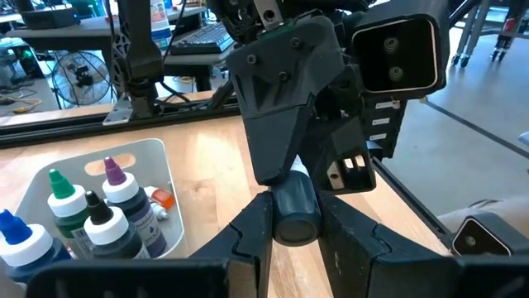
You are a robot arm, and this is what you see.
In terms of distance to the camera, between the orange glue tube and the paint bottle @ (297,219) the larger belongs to the orange glue tube.
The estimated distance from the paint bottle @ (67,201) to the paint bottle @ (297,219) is 22.6 centimetres.
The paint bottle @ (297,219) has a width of 1.6 centimetres.
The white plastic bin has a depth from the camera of 35.2 centimetres.
